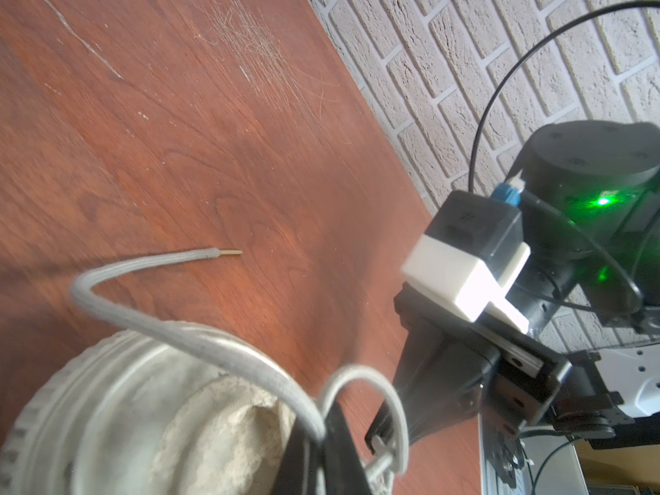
Work out how far the spot at pixel (266, 480) is from the camera's viewpoint.
Options: 105 mm | 58 mm | 191 mm | 32 mm
105 mm
Work out how far the spot at pixel (413, 16) is from the camera's viewpoint.
Options: 150 mm | 961 mm | 278 mm | 517 mm
517 mm
Work out how far the spot at pixel (79, 27) is from the camera's viewpoint.
Options: 170 mm | 43 mm | 86 mm | 338 mm
170 mm
Work out how far the spot at pixel (205, 213) is from the camera's viewpoint.
Options: 185 mm | 91 mm | 373 mm | 45 mm
185 mm
